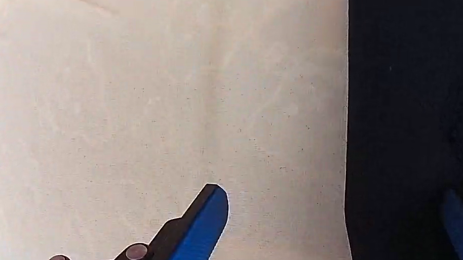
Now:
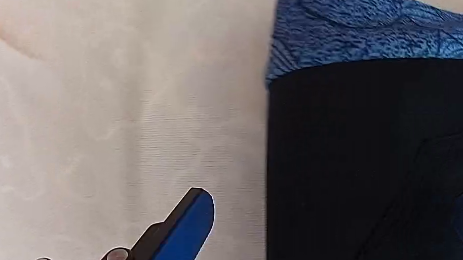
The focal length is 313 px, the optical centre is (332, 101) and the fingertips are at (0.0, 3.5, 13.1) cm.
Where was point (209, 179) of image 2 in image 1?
[290, 107]
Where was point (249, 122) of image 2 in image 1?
[330, 51]
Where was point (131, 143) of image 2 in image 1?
[210, 85]
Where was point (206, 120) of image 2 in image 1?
[287, 54]
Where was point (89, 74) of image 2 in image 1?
[170, 29]
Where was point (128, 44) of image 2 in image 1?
[208, 1]
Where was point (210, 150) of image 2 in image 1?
[291, 82]
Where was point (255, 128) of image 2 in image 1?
[336, 55]
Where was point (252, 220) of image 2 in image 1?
[335, 147]
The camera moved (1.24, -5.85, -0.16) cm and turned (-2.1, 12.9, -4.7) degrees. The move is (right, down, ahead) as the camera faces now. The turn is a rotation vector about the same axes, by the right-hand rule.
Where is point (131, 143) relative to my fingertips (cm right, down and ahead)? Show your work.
Match in image 1: (210, 85)
Lens distortion: too large to triangulate
Depth ≈ 17.0 cm
Right of the camera ≈ -12.9 cm
Down from the camera ≈ 2.7 cm
Offset = (right, down, depth) - fingertips = (-12.9, 2.7, 17.0) - (0.0, 3.5, 13.1) = (-12.9, -0.8, 3.9) cm
Between the fingers? no
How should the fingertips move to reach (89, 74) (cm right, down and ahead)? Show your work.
Match in image 1: (170, 29)
Lens distortion: too large to triangulate
Depth ≈ 16.4 cm
Right of the camera ≈ -16.4 cm
Down from the camera ≈ -1.9 cm
Offset = (right, down, depth) - fingertips = (-16.4, -1.9, 16.4) - (0.0, 3.5, 13.1) = (-16.4, -5.4, 3.3) cm
Between the fingers? no
